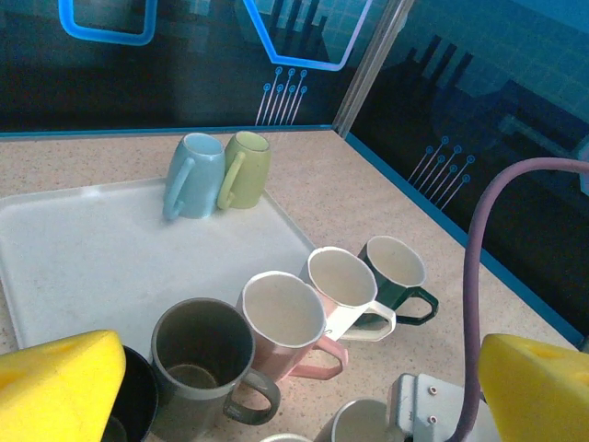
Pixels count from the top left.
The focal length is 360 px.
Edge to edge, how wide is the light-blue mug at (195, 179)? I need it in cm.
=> 7 cm
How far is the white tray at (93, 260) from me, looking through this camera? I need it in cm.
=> 42 cm
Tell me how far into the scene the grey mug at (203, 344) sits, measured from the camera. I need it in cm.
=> 34 cm
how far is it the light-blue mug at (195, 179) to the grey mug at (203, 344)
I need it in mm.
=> 232 mm
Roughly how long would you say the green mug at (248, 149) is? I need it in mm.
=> 118 mm
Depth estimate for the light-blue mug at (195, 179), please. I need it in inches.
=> 19 in
